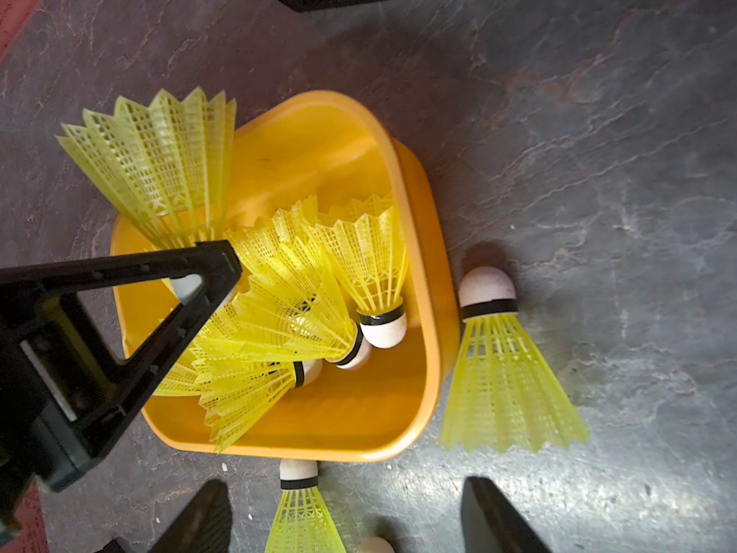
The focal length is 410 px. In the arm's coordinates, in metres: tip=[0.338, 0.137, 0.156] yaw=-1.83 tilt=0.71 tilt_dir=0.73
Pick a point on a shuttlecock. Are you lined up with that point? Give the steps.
Shuttlecock: pixel (510, 408)
Spot straight below the gripper: (481, 380)
Offset right in the picture ≈ 0.013 m
Offset up in the picture ≈ -0.007 m
Picture right, in the arm's axes = (cos(yaw), sin(yaw)) = (cos(-1.83), sin(-1.83)) = (-0.256, -0.967)
Picture up, in the arm's axes = (-sin(yaw), cos(yaw)) = (0.967, -0.256)
Move = offset right · picture right + offset up · picture up = 0.013 · (-0.256, -0.967) + (-0.007) · (0.967, -0.256) = (-0.010, -0.011) m
Target = tip + move = (0.338, 0.137) + (-0.010, -0.011) = (0.328, 0.126) m
Length of the move = √((-0.010)² + (-0.011)²) = 0.015 m
Lined up (within 0.02 m)? 0.015 < 0.02, so yes
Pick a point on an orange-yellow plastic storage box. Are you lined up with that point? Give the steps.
Orange-yellow plastic storage box: pixel (317, 147)
Spot straight below the gripper: (481, 380)
Offset right in the picture ≈ -0.102 m
Offset up in the picture ≈ 0.105 m
Picture right, in the arm's axes = (cos(yaw), sin(yaw)) = (cos(-1.83), sin(-1.83)) = (-0.256, -0.967)
Picture up, in the arm's axes = (-sin(yaw), cos(yaw)) = (0.967, -0.256)
Move = offset right · picture right + offset up · picture up = -0.102 · (-0.256, -0.967) + 0.105 · (0.967, -0.256) = (0.128, 0.072) m
Target = tip + move = (0.338, 0.137) + (0.128, 0.072) = (0.466, 0.209) m
Length of the move = √(0.128² + 0.072²) = 0.147 m
Lined up (within 0.02 m)? 0.147 ≥ 0.02, so no
